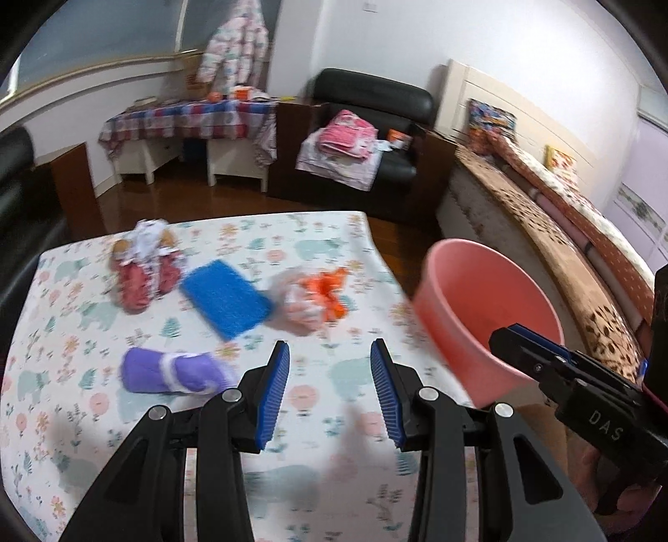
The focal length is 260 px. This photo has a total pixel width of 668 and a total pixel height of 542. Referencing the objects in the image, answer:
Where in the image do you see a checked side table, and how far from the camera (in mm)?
(188, 121), 1050 mm

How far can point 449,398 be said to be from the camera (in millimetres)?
73

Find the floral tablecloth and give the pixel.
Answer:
(84,417)

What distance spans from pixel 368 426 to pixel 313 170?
1.193 metres

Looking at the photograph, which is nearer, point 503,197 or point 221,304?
point 221,304

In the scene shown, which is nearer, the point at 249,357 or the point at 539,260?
the point at 249,357

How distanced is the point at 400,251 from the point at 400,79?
1.302m

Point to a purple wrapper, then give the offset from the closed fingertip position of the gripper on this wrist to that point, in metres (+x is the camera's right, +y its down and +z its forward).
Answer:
(175, 371), offset (-0.108, 0.027, 0.017)

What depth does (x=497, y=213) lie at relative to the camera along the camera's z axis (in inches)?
30.00

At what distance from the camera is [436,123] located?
1.417 meters

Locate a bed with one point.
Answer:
(555, 217)

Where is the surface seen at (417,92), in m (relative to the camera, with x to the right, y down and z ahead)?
(0.576, -1.282, 1.308)

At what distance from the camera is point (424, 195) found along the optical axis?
4.012 feet

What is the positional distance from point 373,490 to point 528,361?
13.6 centimetres

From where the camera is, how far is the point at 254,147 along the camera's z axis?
1.209 m

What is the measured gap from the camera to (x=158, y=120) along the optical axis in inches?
40.67

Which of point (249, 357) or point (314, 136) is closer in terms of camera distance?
point (249, 357)

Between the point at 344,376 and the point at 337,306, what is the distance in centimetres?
6.4

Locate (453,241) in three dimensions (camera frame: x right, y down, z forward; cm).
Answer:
(16.7, -5.8, 32.4)

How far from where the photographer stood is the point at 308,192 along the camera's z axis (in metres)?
1.309

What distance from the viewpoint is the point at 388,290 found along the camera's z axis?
0.919 ft

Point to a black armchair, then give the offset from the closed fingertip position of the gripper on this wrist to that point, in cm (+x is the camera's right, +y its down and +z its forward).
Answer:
(368,138), offset (18.5, -77.8, 103.3)
